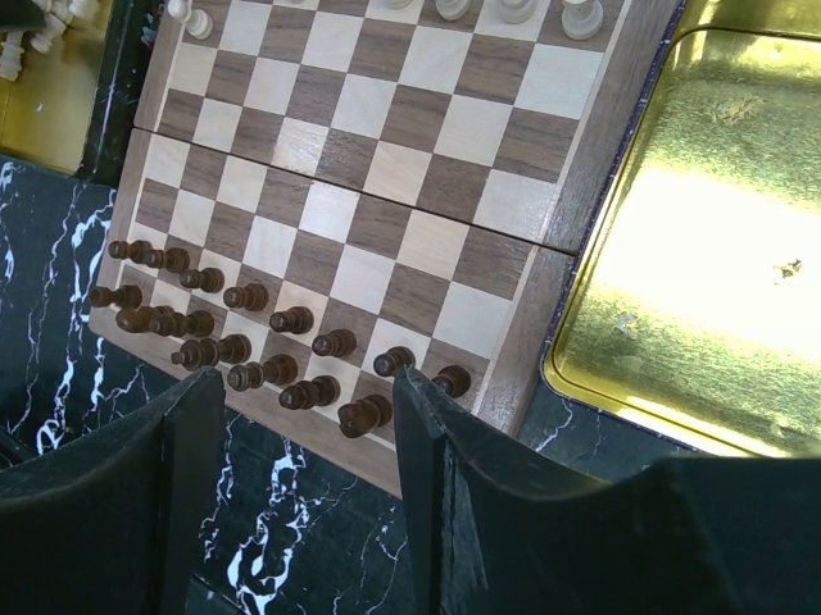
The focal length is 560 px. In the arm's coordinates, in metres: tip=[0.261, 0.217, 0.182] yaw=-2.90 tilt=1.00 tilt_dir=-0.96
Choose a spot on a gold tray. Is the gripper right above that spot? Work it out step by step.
Gold tray: pixel (715, 345)
Spot straight below the gripper: (450, 355)
Gap right in the picture ≈ 0.112 m
Gap up in the picture ≈ 0.005 m
Picture right, in the arm's axes = (cos(yaw), sin(yaw)) = (cos(-2.90), sin(-2.90)) = (-0.971, -0.239)
Picture up, in the arm's axes = (-sin(yaw), cos(yaw)) = (0.239, -0.971)
Move = gap right × picture right + gap up × picture up = 0.112 × (-0.971, -0.239) + 0.005 × (0.239, -0.971) = (-0.108, -0.032) m
New position = tip + move = (0.261, 0.217) + (-0.108, -0.032) = (0.153, 0.185) m
Length of the move = √((-0.108)² + (-0.032)²) = 0.113 m
Lined up (within 0.02 m)? 0.113 ≥ 0.02, so no
